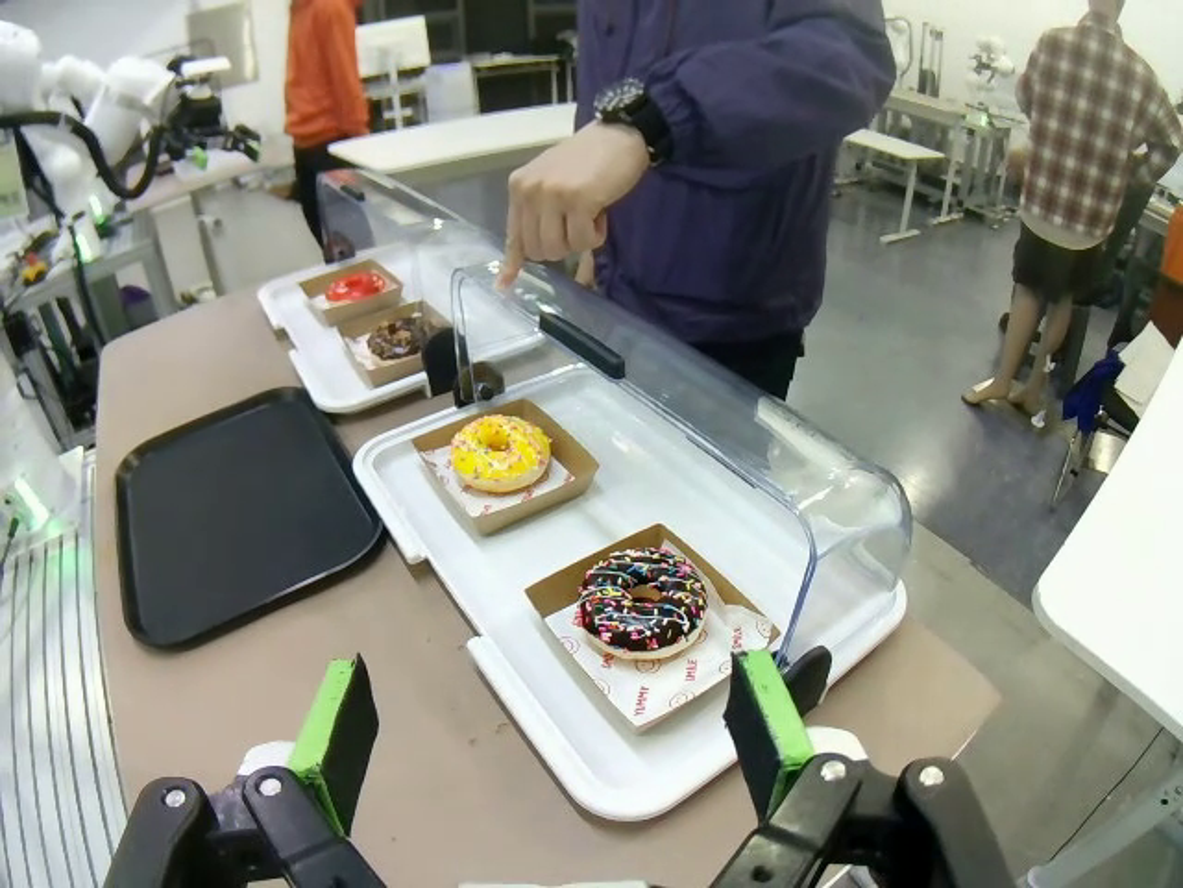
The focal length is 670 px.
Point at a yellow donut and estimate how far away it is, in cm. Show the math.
Pixel: (500, 452)
Opposite edges: (451, 454), (549, 454)
Size in pixels = 549 - 451 = 98 px
Actual size: about 9.1 cm
Depth = focal length * actual size / size in pixels = 670 * 9.1 / 98 = 62.2 cm
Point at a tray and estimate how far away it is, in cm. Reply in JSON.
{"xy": [244, 509], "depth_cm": 59.9}
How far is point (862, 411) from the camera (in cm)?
211.3
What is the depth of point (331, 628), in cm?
49.2
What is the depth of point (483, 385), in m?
0.672
